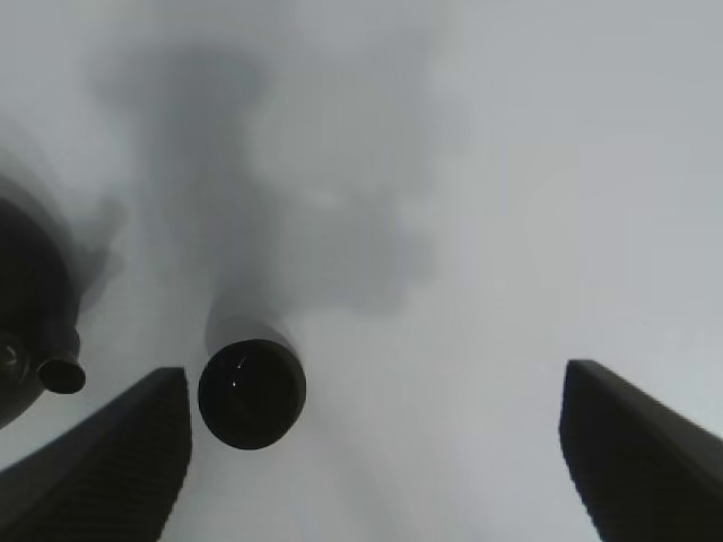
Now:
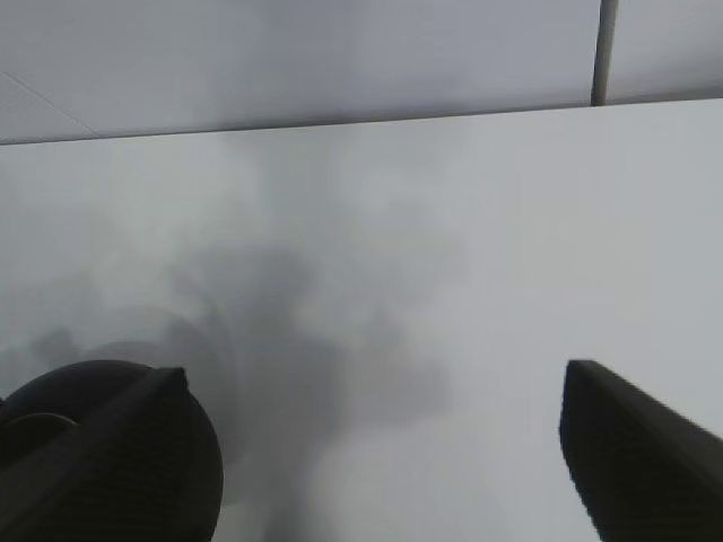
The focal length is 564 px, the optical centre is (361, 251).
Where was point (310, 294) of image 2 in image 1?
[297, 31]
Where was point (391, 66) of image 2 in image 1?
out of view
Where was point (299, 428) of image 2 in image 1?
[281, 199]
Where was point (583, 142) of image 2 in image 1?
out of view
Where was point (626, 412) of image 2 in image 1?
on the gripper
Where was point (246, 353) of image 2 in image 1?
[213, 105]
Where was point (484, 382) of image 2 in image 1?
[513, 157]
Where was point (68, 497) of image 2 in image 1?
on the gripper
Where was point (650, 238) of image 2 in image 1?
out of view
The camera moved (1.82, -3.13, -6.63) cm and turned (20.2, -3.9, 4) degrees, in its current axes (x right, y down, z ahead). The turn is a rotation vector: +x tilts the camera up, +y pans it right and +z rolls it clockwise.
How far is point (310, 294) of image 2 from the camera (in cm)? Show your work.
Same point in image 1: (297, 31)
Lens distortion: small
With the camera's turn undone = (297, 31) rotated by (-20.2, 3.9, -4) degrees = (332, 244)
Parallax in y = 244 - 294 = -50 px
Pixels from centre = 244 - 251 = -7 px
Depth = (focal length * move down - pixels from centre * move ahead) / parallax = (564 * (-3.13) - (-7) * (-6.63)) / (-50) = (-1765.32 - 46.41) / (-50) = -1811.73 / (-50) = 36.2 cm
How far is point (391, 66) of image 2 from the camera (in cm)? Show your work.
Same point in image 1: out of view, so can't triangulate
Depth: about 36.1 cm
